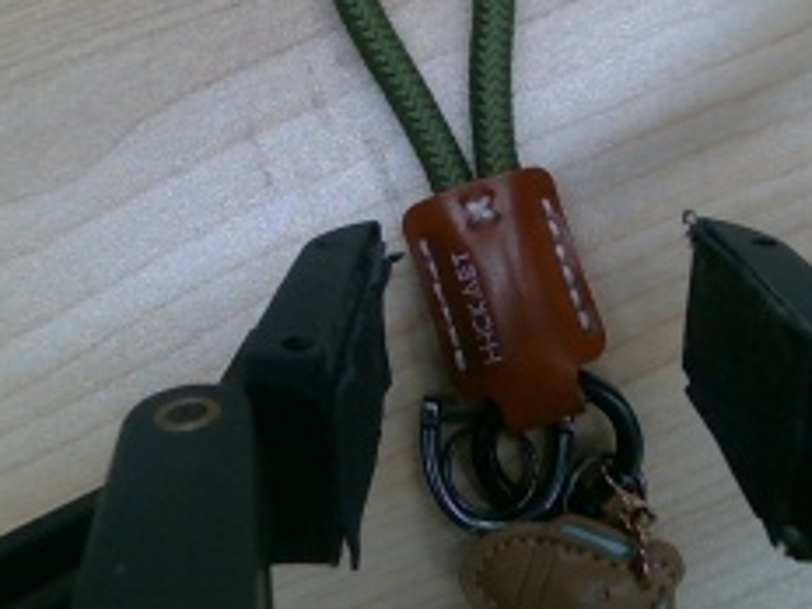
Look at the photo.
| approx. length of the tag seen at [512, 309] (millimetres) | 39 |
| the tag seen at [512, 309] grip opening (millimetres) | 24 |
